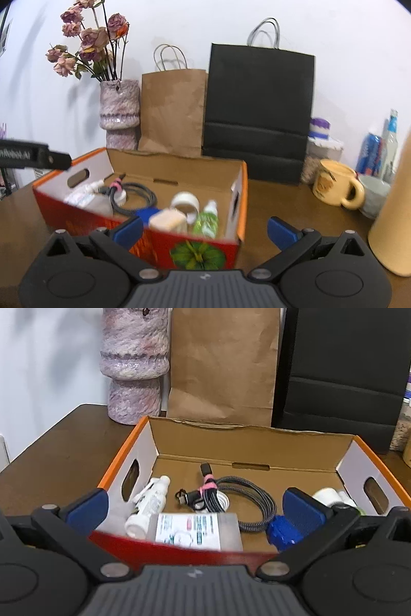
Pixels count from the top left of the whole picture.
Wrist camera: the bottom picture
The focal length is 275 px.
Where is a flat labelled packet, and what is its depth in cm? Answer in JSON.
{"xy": [190, 528], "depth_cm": 23.2}
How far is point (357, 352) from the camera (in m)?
0.414
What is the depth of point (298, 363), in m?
0.439
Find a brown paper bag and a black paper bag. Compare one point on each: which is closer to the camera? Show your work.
Brown paper bag: at (223, 357), depth ~ 49.4 cm
Black paper bag: at (344, 354), depth ~ 42.0 cm
Depths: 42.0 < 49.4
Closer to the camera: black paper bag
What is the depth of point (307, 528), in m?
0.108
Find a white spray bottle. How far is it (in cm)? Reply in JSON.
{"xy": [149, 500], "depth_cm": 28.3}
